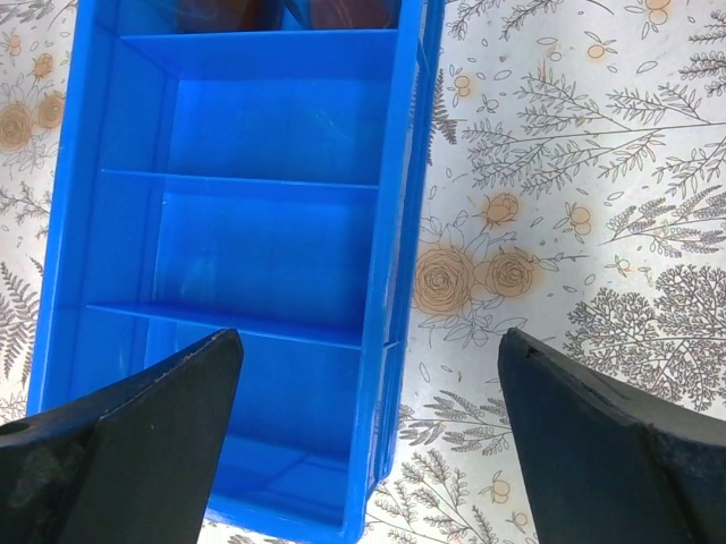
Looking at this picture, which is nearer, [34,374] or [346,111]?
[34,374]

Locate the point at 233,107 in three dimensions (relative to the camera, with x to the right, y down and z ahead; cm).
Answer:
(-9.0, -11.4, 34.0)

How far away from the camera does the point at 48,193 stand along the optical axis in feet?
1.26

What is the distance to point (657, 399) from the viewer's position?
86 mm

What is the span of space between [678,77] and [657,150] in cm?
4.2

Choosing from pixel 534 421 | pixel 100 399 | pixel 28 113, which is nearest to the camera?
pixel 100 399

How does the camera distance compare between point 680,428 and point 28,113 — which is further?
point 28,113

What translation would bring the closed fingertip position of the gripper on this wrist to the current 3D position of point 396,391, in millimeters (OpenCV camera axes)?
(19, 53, 149)

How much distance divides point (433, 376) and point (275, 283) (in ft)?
0.39

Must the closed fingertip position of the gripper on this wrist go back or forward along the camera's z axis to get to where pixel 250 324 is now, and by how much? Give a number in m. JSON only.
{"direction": "forward", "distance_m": 0.142}

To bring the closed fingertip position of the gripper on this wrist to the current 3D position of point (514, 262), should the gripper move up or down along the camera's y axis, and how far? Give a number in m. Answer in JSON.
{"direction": "up", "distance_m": 0.026}

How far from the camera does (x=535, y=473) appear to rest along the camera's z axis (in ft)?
0.37

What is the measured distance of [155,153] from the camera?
0.34m

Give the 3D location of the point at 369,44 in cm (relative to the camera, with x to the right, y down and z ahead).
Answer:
(0.3, -12.5, 26.9)

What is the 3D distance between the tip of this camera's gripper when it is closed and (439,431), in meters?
0.17

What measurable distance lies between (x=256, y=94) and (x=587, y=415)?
1.017 feet

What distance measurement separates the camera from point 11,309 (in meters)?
0.39

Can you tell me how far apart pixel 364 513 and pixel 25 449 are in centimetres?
19.0

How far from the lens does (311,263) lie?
0.32 meters

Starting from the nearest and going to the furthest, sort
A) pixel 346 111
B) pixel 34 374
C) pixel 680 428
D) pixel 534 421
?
pixel 680 428, pixel 534 421, pixel 34 374, pixel 346 111

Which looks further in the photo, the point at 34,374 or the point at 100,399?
the point at 34,374

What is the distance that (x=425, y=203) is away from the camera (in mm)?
306

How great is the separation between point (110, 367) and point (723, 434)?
326 millimetres

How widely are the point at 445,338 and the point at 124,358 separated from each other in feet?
0.69

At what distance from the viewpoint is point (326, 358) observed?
313 millimetres

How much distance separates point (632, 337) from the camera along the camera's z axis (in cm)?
27.1

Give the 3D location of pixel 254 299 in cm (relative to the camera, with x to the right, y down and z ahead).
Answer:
(-7.2, 1.9, 32.8)
